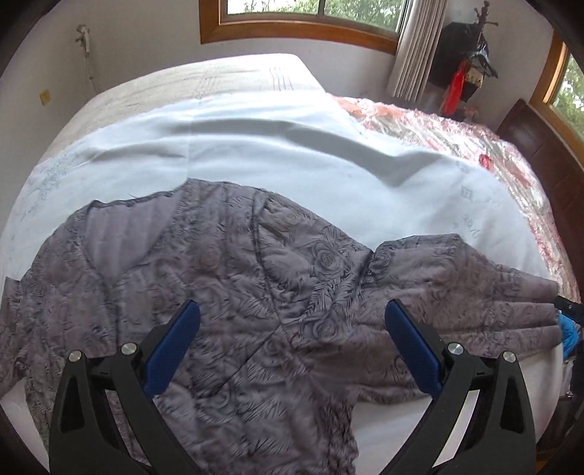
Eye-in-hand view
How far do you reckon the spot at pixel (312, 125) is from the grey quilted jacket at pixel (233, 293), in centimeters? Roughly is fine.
27cm.
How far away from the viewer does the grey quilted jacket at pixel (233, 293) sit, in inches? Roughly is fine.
7in.
